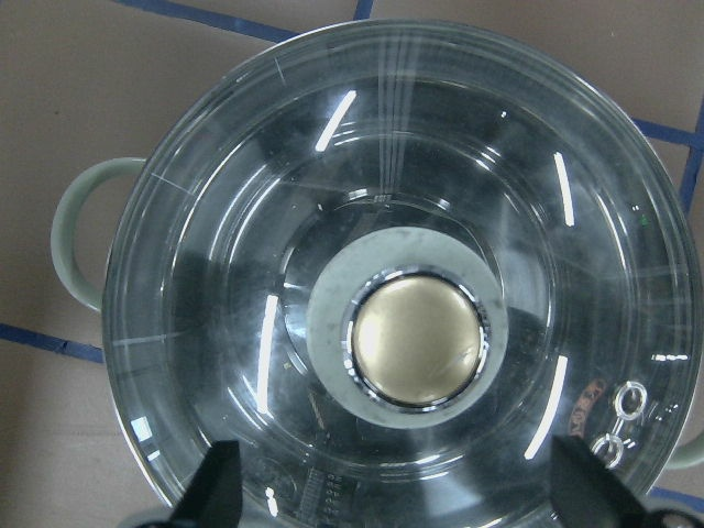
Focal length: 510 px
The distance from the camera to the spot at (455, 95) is 222 mm.
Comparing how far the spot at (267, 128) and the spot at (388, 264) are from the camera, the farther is the spot at (267, 128).
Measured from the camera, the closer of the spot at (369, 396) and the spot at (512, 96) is the spot at (369, 396).
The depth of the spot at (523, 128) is 225 mm.
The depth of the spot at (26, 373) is 338 mm.
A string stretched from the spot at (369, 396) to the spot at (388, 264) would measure 44 mm.
